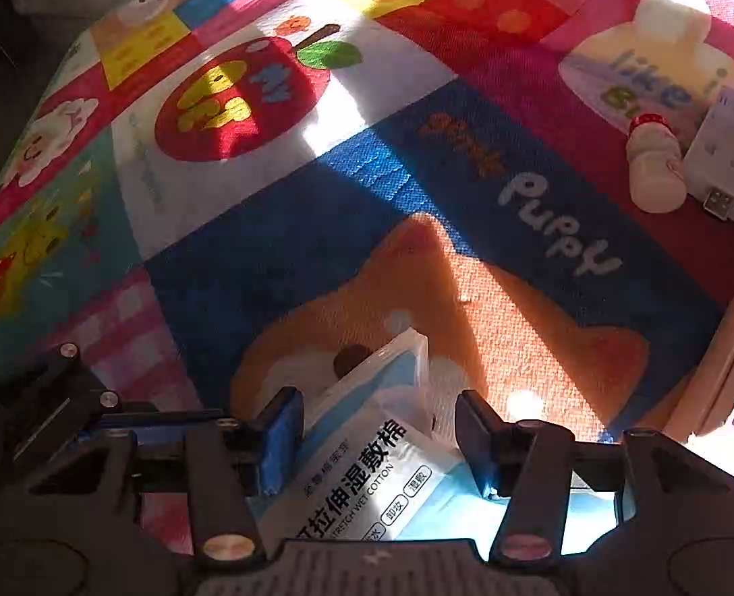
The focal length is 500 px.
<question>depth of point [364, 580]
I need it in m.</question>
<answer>0.049 meters</answer>
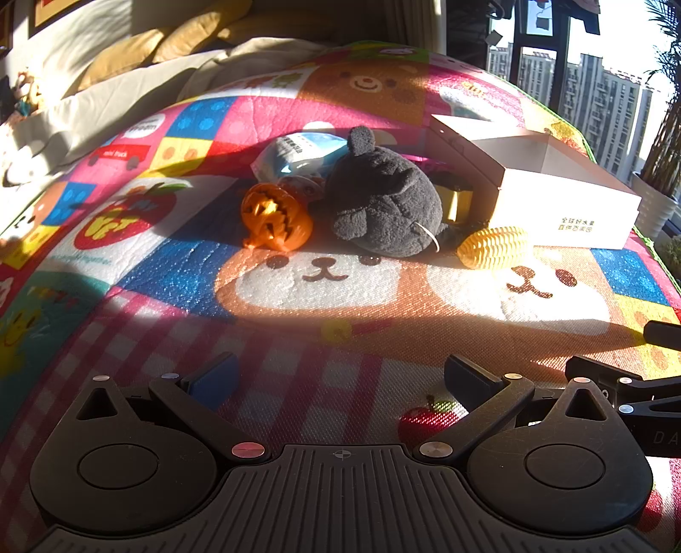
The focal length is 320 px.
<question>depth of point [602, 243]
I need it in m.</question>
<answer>0.244 meters</answer>
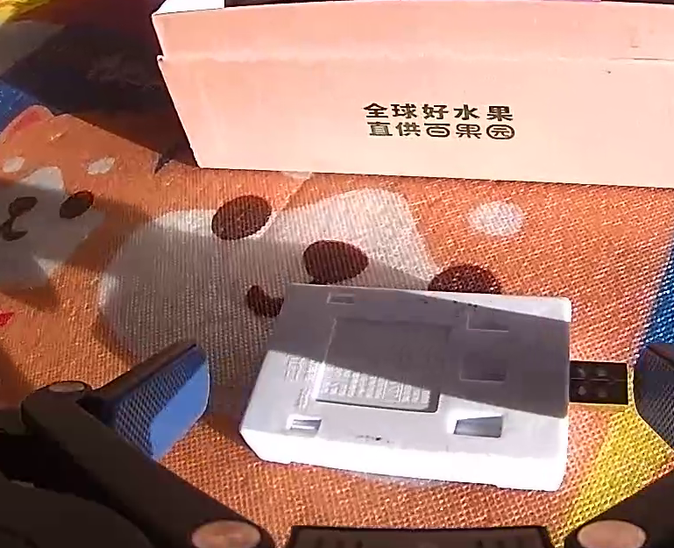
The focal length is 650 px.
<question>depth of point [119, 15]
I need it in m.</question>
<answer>0.383 meters</answer>
